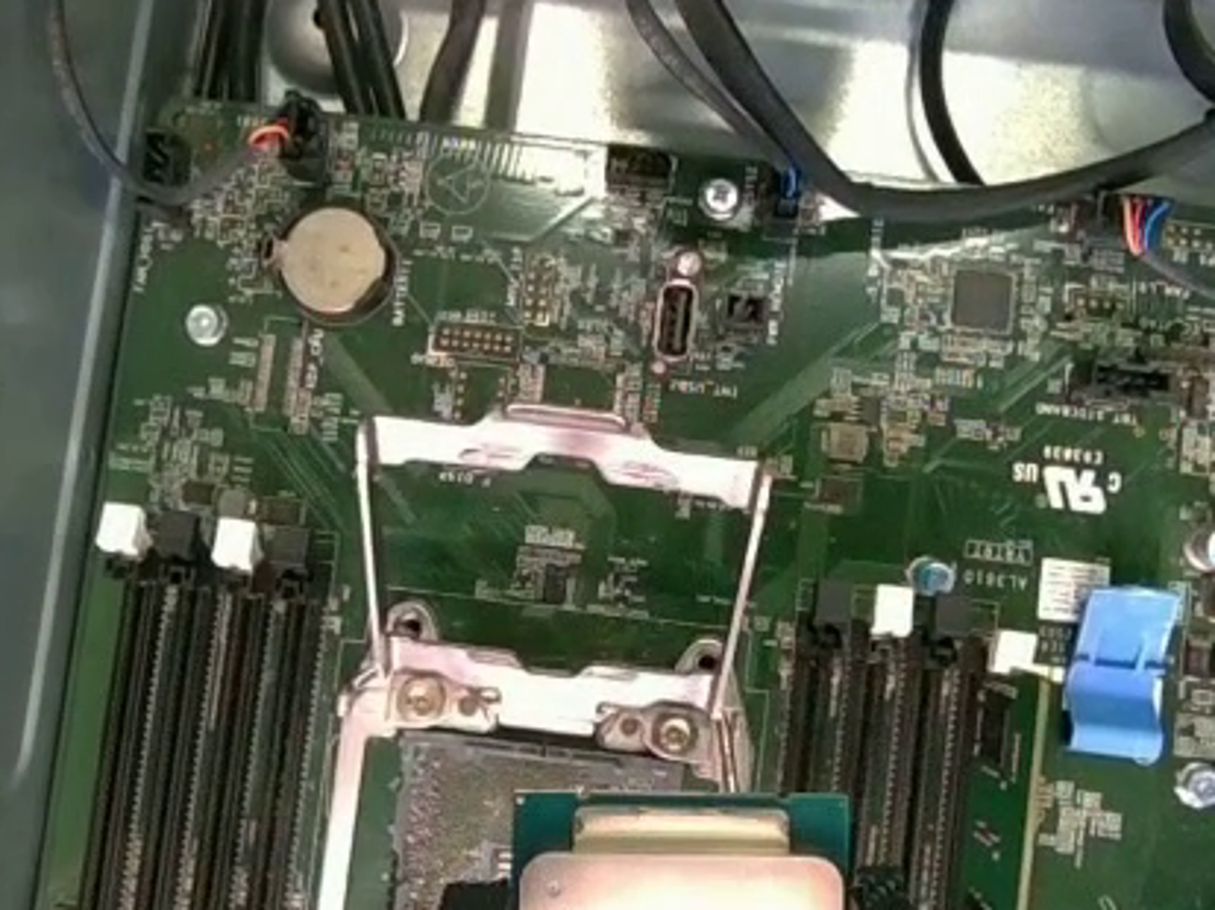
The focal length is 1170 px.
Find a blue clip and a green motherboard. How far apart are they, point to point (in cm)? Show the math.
Blue clip: pixel (1122, 653), depth ≈ 21.2 cm
Green motherboard: pixel (990, 424), depth ≈ 21.9 cm
Offset in the image plane ≈ 4.7 cm
Depth offset = 21.9 − 21.2 = 0.7 cm
Distance = √(offset in the image plane² + depth offset²) = √(4.7² + 0.7²) = 4.8 cm
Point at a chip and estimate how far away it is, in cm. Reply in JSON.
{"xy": [984, 292], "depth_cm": 22.1}
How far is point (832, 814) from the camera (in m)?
0.154
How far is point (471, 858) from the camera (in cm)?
21.0
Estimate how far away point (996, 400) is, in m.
0.220
